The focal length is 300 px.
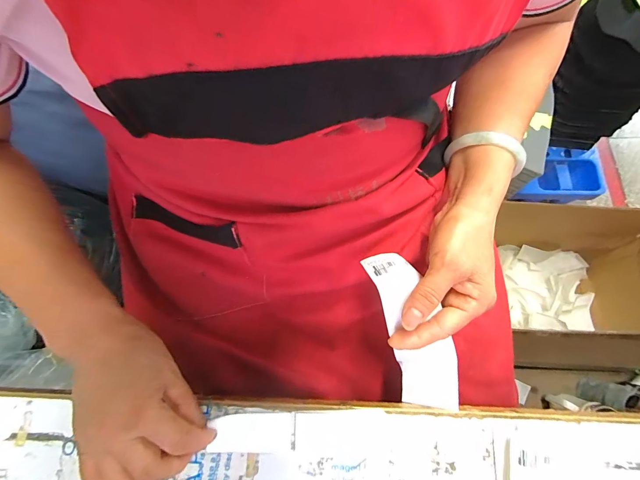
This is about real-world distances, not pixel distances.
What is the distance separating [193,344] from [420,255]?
26.9 cm

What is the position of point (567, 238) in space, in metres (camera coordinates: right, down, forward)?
(0.772, -0.003, 0.936)

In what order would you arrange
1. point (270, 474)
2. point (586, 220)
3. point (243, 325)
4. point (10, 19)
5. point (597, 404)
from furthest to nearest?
point (586, 220)
point (597, 404)
point (243, 325)
point (270, 474)
point (10, 19)

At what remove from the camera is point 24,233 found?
241 mm

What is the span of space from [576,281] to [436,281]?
106.9 centimetres

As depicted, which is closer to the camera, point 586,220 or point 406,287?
point 406,287

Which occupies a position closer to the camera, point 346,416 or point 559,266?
point 346,416

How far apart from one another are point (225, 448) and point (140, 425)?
0.298ft

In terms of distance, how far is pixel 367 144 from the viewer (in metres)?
0.245

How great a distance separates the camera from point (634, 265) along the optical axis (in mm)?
829

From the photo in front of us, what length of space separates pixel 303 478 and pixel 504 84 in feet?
1.317

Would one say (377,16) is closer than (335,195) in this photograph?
Yes

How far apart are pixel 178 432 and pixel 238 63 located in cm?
25.8

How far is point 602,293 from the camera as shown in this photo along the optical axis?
2.955 ft

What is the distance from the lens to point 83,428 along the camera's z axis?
0.219m

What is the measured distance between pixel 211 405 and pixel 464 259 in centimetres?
25.9

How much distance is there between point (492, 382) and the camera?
1.120ft

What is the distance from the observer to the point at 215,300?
32.5 centimetres

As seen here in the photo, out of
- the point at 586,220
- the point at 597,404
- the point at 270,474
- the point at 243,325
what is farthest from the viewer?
the point at 586,220

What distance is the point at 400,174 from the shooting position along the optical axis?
286mm

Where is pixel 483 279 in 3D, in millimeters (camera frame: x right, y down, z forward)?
(127, 31, 234)

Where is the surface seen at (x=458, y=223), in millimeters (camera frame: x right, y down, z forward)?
(112, -13, 242)

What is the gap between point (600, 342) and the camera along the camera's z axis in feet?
2.800
